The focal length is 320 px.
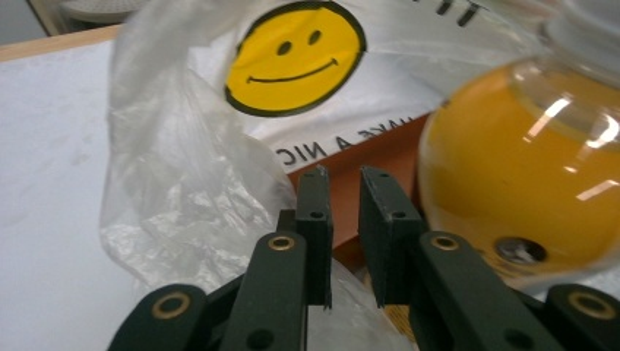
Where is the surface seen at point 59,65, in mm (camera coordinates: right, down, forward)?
(-253, -111, 316)

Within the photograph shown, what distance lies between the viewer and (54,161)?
0.232m

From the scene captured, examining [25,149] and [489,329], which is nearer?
[489,329]

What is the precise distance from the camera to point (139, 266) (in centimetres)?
17.4

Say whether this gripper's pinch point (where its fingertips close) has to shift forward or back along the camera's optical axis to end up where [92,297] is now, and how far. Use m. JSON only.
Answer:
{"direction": "forward", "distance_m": 0.056}

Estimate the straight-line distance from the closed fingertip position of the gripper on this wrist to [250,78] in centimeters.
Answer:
14.4

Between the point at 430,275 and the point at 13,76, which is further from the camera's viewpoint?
the point at 13,76

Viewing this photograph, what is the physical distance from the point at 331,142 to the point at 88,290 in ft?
0.606

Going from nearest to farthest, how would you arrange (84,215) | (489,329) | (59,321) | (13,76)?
(489,329) < (59,321) < (84,215) < (13,76)

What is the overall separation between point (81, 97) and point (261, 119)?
17.4 cm

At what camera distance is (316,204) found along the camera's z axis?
8.6 centimetres

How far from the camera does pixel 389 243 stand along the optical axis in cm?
7.8

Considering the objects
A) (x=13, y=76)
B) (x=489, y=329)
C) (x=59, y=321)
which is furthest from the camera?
(x=13, y=76)

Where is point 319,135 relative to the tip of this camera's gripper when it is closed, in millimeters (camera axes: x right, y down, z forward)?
(-2, -41, 147)

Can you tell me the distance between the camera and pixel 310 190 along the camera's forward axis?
0.094m

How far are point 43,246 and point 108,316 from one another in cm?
6.7

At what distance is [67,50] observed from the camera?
33.5 centimetres

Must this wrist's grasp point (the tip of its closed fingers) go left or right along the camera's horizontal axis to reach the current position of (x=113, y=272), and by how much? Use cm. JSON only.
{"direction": "left", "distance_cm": 12.2}

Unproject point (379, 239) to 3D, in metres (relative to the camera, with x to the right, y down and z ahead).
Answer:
(0.018, 0.017, 0.083)

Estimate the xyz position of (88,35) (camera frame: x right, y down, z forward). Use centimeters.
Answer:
(-27.1, -17.1, 38.5)

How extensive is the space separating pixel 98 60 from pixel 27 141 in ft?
0.399

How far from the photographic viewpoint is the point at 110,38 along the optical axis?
362 mm

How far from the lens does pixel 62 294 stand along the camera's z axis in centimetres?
17.1

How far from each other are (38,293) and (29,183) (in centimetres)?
9.0

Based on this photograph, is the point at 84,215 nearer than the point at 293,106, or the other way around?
the point at 84,215

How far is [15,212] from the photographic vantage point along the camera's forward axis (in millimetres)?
203

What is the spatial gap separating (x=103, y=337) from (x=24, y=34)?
4.472 ft
